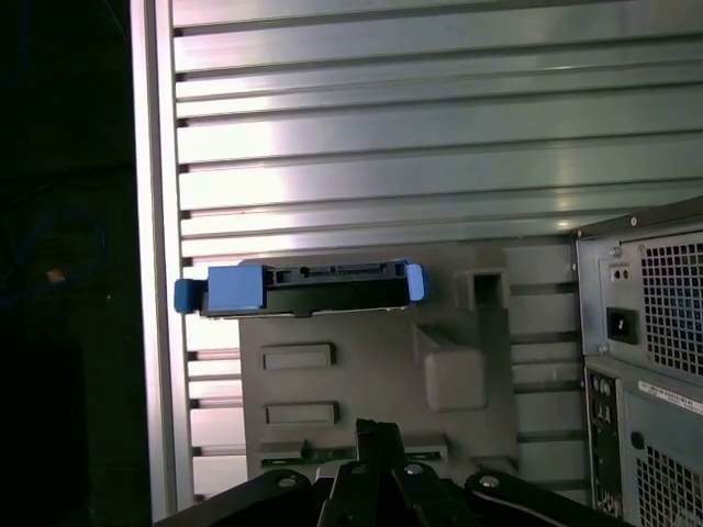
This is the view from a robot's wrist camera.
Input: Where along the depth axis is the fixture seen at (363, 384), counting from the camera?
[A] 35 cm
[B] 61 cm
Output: [A]
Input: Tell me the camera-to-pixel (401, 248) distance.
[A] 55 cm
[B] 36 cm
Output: [B]
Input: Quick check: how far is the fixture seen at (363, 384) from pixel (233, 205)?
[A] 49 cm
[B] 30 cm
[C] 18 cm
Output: [C]
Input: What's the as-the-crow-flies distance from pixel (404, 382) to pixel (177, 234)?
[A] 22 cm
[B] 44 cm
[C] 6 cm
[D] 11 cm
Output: [A]
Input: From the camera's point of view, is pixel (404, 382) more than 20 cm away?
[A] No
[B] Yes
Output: [B]
